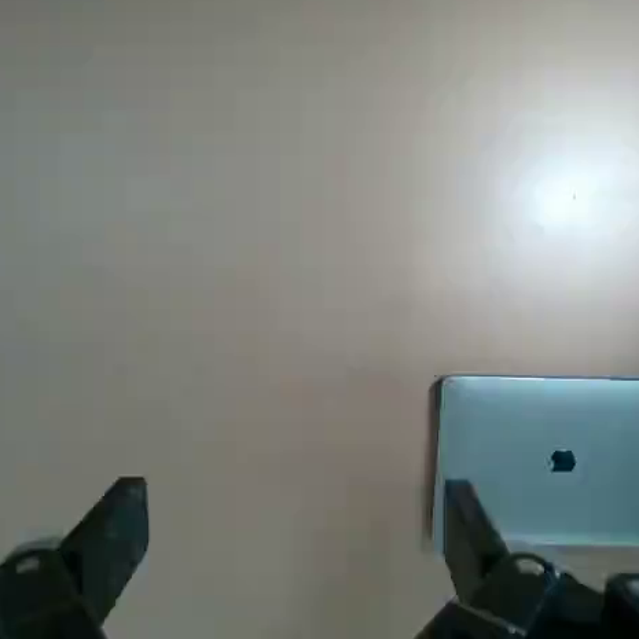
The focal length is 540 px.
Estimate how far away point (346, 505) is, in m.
0.642
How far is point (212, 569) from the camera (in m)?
0.651
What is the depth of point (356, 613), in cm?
66.1
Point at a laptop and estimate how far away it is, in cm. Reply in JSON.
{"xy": [573, 461], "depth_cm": 63.0}
